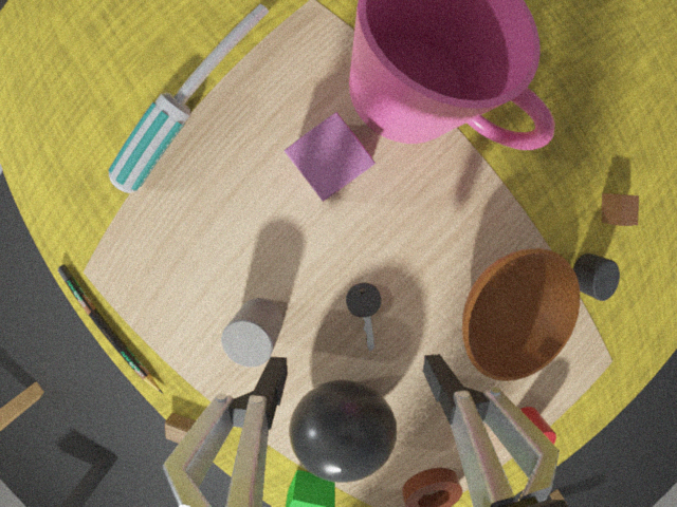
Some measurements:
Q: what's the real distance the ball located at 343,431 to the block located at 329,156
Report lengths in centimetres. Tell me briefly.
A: Straight line: 15.1 cm.
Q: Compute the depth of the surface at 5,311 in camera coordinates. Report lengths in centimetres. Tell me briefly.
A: 105.3 cm from the camera.
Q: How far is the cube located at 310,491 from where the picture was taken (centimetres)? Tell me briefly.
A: It's 22.4 cm away.
